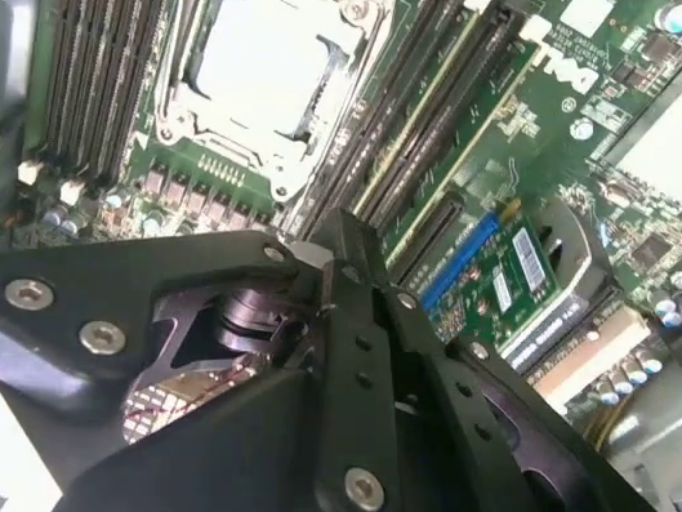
Question: What's the z-distance of pixel (155, 217) from the camera in inches? Format: JSON
Answer: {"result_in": 9.4}

Question: From the camera, how far is pixel (352, 406) in inches? Format: JSON
Answer: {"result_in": 3.1}

Question: distance camera pixel (574, 212)
(in inches) Format: JSON
Answer: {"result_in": 7.2}

Question: How far back from the lens is pixel (512, 486) in inches? Format: JSON
Answer: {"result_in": 3.1}

Question: How far does pixel (215, 92) sit from pixel (574, 212) in inches? Format: JSON
Answer: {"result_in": 5.6}

